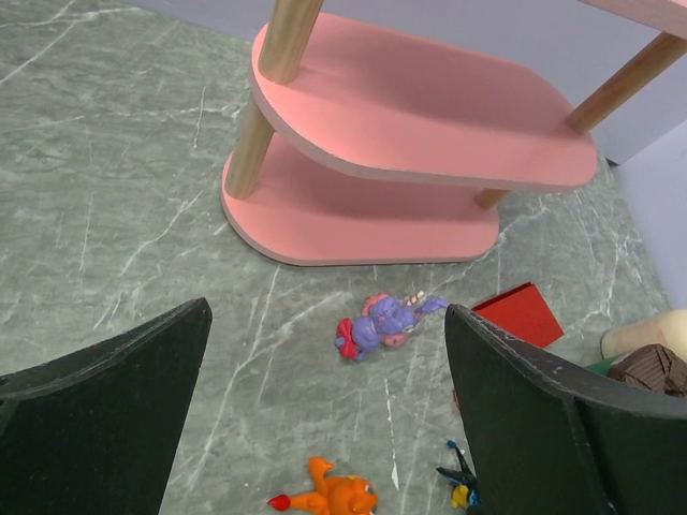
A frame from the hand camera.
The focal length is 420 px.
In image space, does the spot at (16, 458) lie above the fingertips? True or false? False
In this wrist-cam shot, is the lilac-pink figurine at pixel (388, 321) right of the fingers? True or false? True
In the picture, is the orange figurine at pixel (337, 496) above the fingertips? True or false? False
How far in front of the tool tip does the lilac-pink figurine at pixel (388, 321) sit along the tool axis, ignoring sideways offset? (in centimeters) 13.6 centimeters
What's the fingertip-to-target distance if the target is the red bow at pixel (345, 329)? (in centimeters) 30.3 centimeters
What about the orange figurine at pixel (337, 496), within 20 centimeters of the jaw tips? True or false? False
